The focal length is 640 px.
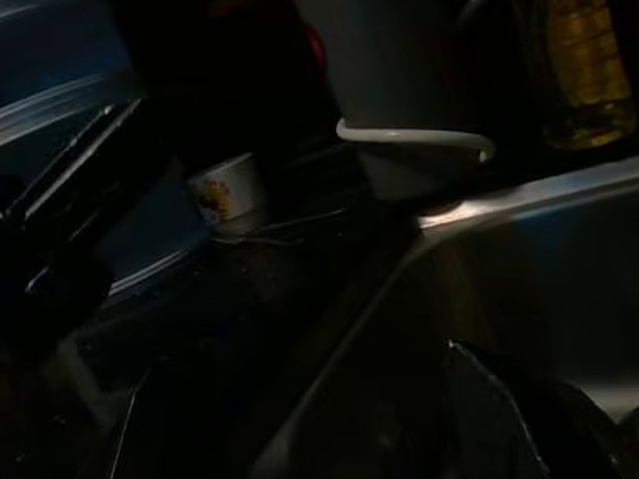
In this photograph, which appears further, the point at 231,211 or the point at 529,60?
the point at 231,211

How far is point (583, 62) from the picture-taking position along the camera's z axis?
1.662ft

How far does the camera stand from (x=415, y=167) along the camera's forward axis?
1.821ft

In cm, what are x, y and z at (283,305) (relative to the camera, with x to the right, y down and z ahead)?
(-2.5, 4.5, 43.2)

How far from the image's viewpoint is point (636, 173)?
48.6cm

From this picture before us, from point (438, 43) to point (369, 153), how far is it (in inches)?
4.25

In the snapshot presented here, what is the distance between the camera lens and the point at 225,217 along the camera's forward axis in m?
0.70

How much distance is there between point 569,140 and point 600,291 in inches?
4.92

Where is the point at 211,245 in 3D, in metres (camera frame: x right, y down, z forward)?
(-0.121, 0.007, 0.699)

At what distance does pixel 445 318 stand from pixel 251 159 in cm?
30.0

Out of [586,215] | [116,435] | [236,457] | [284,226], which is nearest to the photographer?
[116,435]

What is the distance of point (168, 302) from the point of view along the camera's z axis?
1.828 feet

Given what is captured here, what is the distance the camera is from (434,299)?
1.703 feet

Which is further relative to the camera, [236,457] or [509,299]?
[509,299]

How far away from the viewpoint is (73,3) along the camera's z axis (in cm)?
64.4

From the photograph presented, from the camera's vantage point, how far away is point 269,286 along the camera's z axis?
0.49 metres

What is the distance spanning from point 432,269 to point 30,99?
408mm

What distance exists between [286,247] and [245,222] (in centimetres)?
12.8

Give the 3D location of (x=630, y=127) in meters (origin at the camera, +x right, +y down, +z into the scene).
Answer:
(0.235, -0.084, 0.499)

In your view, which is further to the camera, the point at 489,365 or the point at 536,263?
the point at 536,263

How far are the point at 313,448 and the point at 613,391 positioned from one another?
0.29 metres

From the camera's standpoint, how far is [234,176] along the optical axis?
2.267 ft

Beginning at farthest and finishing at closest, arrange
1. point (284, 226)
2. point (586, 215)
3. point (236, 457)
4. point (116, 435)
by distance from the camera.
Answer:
point (284, 226)
point (586, 215)
point (236, 457)
point (116, 435)
